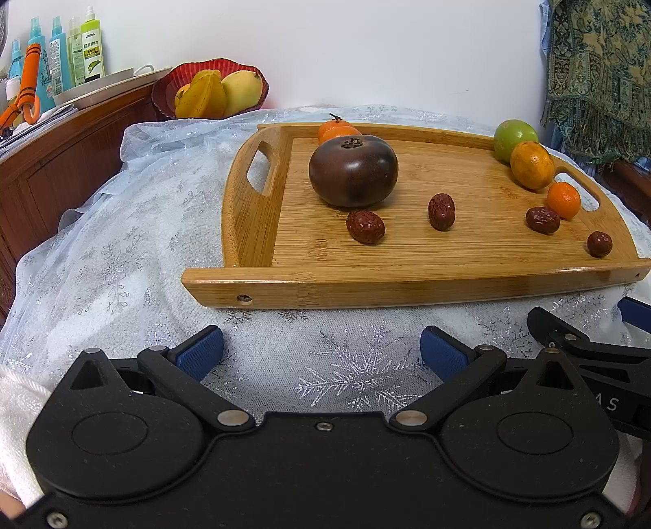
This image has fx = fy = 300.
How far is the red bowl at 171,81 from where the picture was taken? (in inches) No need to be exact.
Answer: 17in
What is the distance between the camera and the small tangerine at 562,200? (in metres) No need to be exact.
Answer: 0.21m
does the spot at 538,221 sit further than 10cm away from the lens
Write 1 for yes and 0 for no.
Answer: 1
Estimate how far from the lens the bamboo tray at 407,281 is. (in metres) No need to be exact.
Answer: 0.14m
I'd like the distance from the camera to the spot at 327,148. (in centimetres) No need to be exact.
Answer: 20cm
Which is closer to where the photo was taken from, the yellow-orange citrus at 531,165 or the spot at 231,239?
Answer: The spot at 231,239
